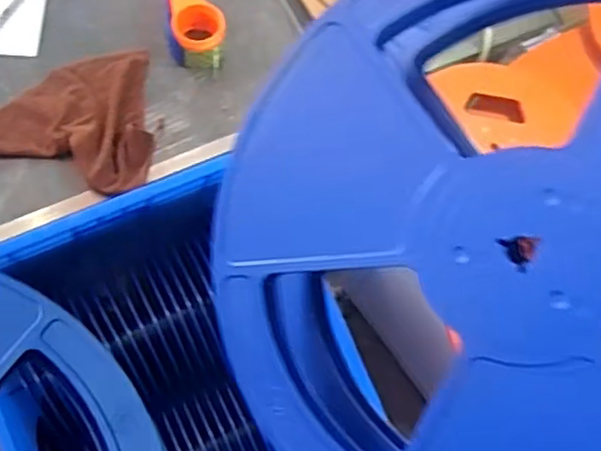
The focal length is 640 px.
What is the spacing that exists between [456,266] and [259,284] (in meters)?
0.11

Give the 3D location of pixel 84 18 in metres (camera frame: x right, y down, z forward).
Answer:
(-0.357, -0.341, 1.026)

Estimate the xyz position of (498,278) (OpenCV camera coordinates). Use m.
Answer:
(0.093, 0.026, 0.324)

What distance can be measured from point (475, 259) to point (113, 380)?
0.21 metres

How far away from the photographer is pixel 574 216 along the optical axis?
12.42 inches

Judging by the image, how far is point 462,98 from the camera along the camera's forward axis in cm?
97.8

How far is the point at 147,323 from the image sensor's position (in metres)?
0.92

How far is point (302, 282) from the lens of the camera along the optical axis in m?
0.42

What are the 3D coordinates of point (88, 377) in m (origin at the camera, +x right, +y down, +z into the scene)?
(-0.127, 0.091, 0.367)

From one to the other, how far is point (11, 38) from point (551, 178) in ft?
3.04

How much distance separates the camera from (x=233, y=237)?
37.2 centimetres

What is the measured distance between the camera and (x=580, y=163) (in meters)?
0.32

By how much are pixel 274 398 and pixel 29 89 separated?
78.7cm

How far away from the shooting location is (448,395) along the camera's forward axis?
328 millimetres

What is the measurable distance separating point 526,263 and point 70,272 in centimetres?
72.9

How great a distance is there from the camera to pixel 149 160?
0.94m

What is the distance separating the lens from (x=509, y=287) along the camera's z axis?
323 mm
